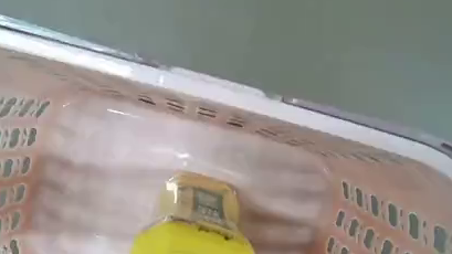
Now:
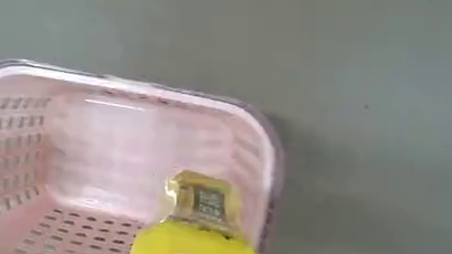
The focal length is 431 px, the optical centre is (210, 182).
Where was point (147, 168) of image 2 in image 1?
hidden
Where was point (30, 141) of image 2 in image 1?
[9, 171]
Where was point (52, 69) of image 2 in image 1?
[56, 35]
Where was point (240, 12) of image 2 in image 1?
out of view
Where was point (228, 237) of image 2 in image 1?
moved
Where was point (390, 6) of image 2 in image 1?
out of view
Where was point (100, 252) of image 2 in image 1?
out of view
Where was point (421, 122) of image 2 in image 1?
out of view
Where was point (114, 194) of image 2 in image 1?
out of view
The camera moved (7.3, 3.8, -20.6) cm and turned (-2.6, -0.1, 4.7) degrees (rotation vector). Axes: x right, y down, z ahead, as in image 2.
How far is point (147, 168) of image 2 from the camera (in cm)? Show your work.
In image 1: hidden, so can't triangulate
Depth by eye ≈ 55.6 cm
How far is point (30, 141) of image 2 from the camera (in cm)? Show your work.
In image 1: (9, 171)
Lens distortion: small
Corrected for the turn = (9, 171) rotated by (2.6, 0.1, -4.7) degrees = (9, 168)
Disparity in y = 168 - 141 = 27 px
Pixels from centre = 168 - 182 = -14 px
Depth = (focal length × move down - pixels from centre × move ahead) / disparity = (431 × 3.8 - (-14) × (-20.6)) / 27 = (1637.8 - 288.4) / 27 = 1349.4 / 27 = 50.0 cm
